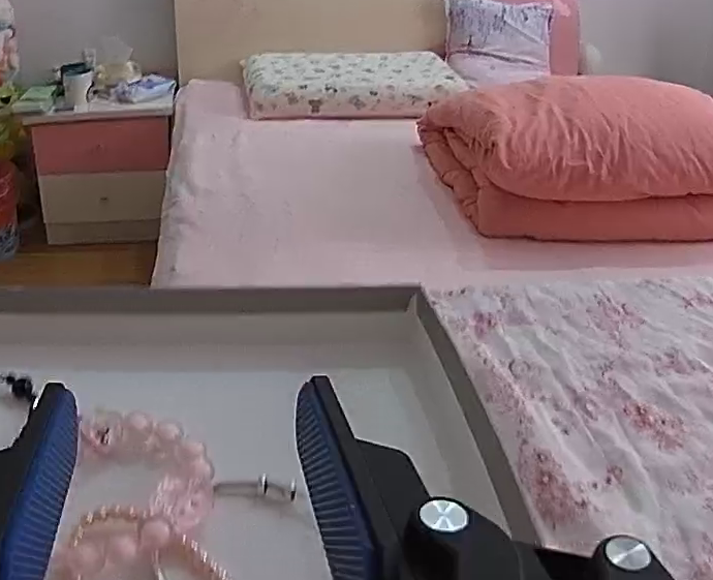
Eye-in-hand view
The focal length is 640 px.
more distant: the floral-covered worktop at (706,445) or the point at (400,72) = point at (400,72)
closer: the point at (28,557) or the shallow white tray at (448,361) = point at (28,557)
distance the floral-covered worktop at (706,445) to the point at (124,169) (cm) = 184
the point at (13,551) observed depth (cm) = 7
